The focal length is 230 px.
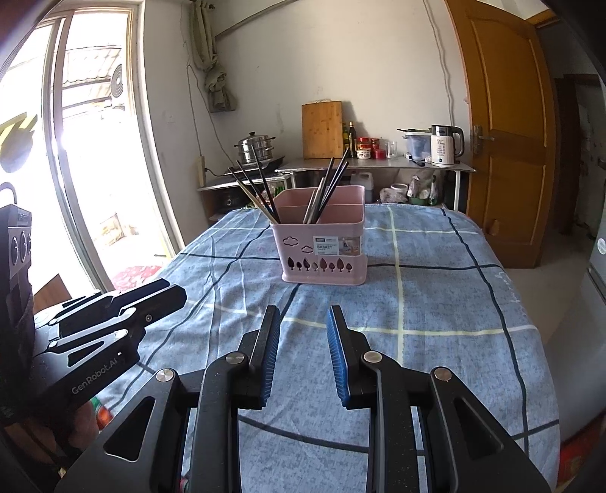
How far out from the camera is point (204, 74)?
134.3 centimetres

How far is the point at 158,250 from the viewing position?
2055mm

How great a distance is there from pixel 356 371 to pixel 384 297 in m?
0.28

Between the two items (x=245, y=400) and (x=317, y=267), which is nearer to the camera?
(x=245, y=400)

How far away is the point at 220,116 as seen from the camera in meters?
1.65

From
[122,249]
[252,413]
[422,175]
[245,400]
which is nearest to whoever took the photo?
[245,400]

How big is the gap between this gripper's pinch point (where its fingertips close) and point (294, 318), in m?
0.20

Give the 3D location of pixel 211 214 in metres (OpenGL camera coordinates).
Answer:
(-0.714, 0.320, -1.739)

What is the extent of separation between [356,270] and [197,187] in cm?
156.9

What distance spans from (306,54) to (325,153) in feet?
2.74

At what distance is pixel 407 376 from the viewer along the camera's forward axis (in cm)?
7.1

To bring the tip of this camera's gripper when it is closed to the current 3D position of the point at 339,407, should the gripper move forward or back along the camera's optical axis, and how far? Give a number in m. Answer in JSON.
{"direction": "forward", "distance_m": 0.073}

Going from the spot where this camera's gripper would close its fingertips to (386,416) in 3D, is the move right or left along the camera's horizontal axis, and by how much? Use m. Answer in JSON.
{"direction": "right", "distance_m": 0.023}

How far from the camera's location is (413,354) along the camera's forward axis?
237 millimetres

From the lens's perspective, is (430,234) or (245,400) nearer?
(245,400)

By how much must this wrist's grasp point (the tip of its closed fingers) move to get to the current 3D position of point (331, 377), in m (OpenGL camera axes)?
(0.033, -0.101, -0.107)

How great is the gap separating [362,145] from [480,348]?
5.085 feet

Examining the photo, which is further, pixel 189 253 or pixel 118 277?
pixel 118 277

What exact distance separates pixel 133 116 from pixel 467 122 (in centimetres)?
232.2

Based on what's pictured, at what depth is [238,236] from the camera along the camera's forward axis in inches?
24.34

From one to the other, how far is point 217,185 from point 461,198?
5.372 feet

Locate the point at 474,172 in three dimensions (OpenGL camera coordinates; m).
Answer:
(1.056, 0.499, -1.067)

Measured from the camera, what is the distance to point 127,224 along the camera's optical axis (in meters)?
3.13

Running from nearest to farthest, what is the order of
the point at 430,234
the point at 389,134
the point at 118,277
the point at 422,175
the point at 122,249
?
the point at 430,234
the point at 422,175
the point at 389,134
the point at 118,277
the point at 122,249

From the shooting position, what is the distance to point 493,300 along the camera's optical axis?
0.869 feet

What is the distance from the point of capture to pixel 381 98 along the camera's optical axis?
1.32 metres

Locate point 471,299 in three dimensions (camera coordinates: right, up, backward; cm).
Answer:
(25.9, -6.7, -28.2)
